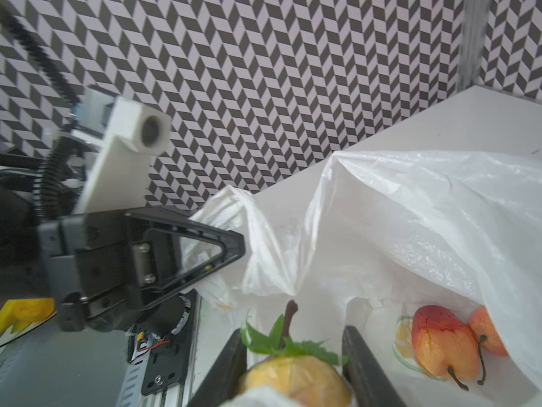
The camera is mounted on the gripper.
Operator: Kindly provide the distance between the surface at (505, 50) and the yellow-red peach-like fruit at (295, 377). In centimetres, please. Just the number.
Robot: 66.6
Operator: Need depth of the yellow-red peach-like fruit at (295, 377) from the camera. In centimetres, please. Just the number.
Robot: 6.5
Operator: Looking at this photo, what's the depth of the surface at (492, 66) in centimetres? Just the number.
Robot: 46.1
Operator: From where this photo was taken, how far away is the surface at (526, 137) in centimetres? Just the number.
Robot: 35.9
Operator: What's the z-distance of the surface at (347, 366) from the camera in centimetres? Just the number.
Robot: 7.3
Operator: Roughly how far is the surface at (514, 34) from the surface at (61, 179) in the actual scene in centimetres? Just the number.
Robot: 69.6
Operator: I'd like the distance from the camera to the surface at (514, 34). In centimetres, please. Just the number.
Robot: 40.6
